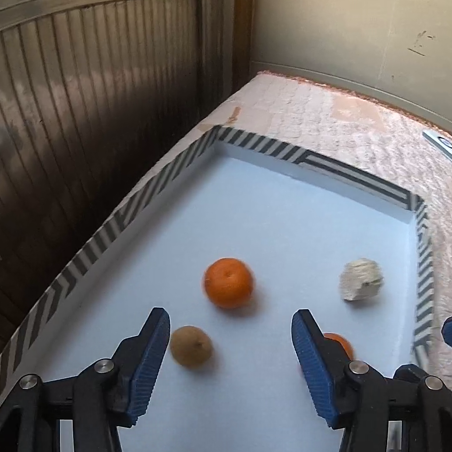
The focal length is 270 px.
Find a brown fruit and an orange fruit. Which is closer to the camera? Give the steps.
Brown fruit: at (190, 345), depth ≈ 13.7 cm
Orange fruit: at (229, 282), depth ≈ 15.8 cm
Compare the depths: 13.7 < 15.8
Answer: brown fruit
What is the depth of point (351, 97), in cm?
45.9
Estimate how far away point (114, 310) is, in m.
0.17
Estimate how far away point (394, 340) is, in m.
0.16
